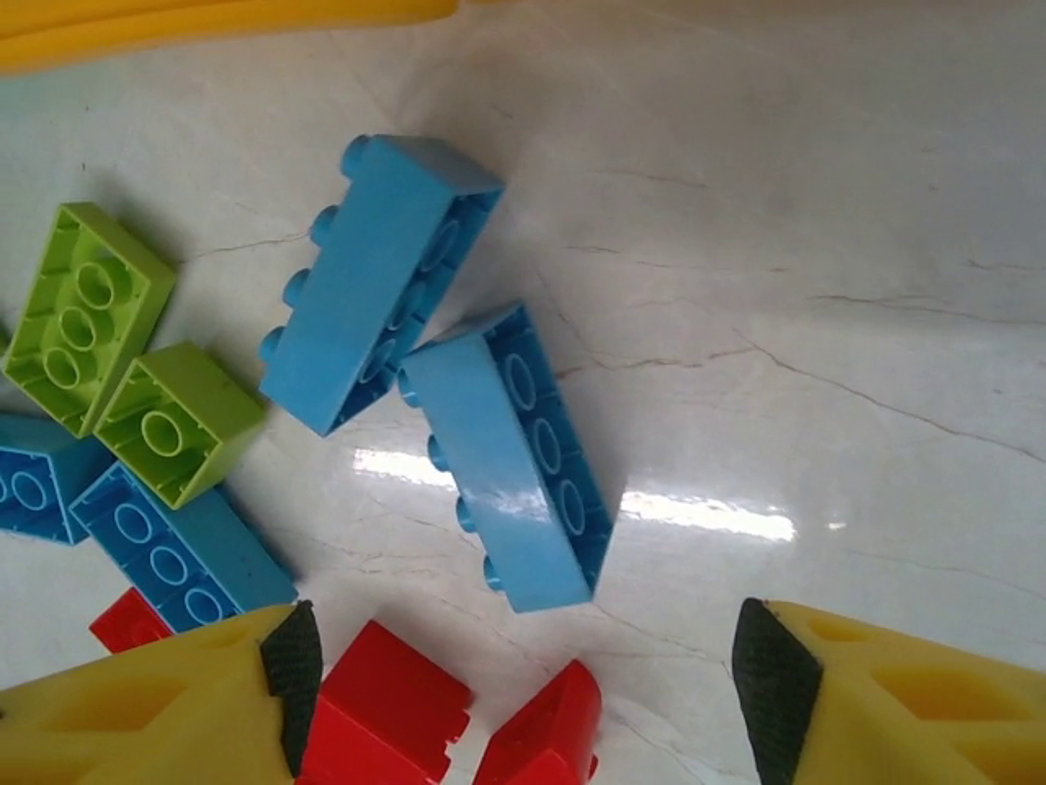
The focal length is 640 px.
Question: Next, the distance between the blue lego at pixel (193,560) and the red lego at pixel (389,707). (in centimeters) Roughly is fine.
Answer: 7

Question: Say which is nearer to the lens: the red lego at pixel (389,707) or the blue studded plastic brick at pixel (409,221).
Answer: blue studded plastic brick

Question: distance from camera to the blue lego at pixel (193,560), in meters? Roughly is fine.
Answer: 0.19

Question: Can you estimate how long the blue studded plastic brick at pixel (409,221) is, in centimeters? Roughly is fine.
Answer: 7

